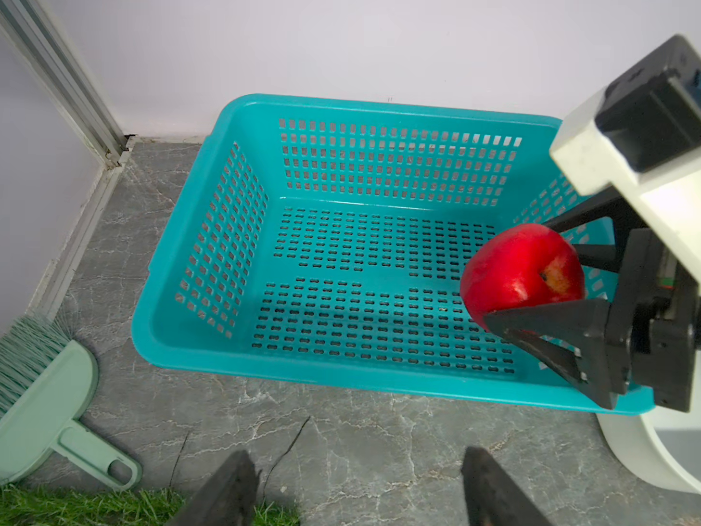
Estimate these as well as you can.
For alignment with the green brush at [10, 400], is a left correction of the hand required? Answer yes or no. yes
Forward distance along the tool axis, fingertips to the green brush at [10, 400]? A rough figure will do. Approximately 15 cm.
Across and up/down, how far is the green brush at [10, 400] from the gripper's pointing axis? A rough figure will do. Left by 30 cm / down by 12 cm.
